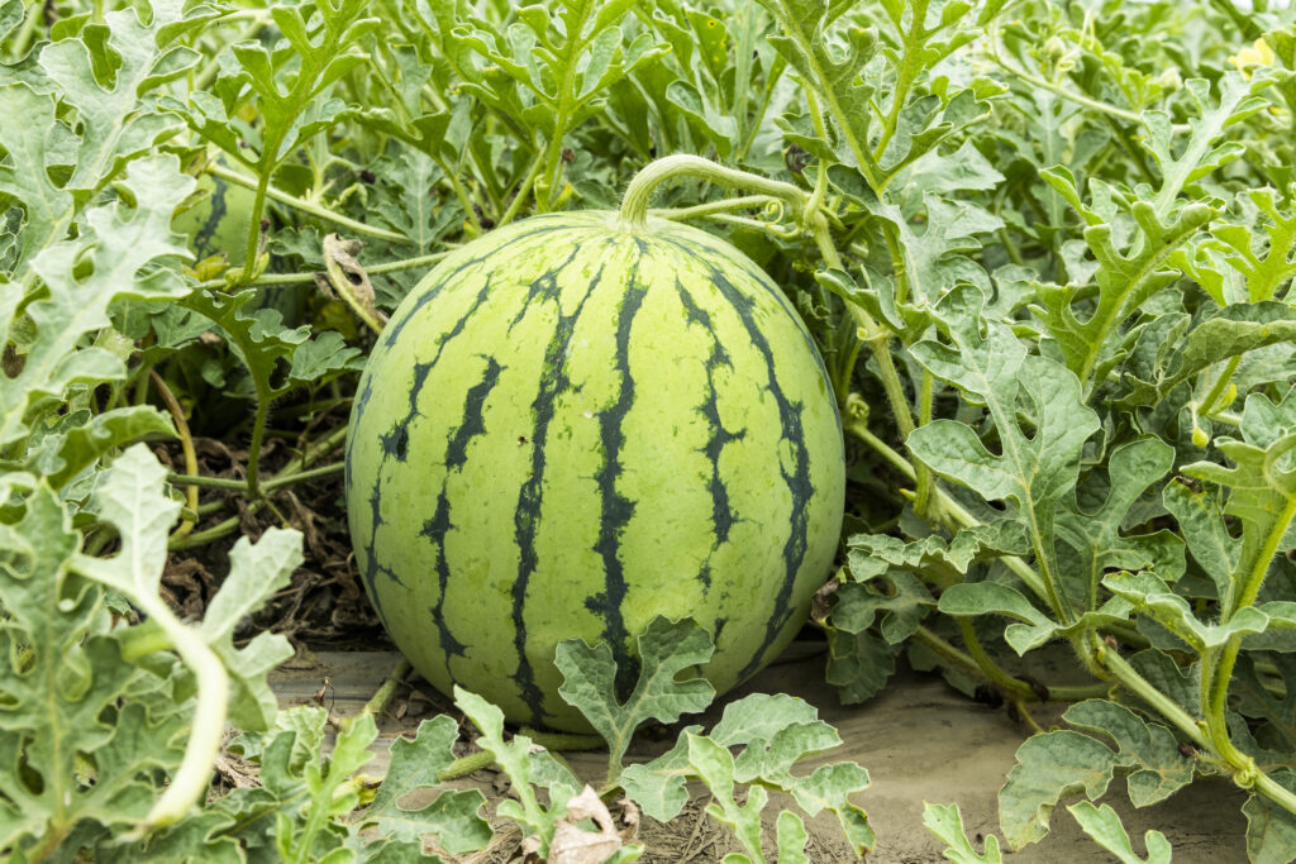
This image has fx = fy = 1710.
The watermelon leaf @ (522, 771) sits 73.6 cm from the camera.
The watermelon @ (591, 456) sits 82.5 cm from the camera.
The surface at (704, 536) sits 83.9 cm from the camera.
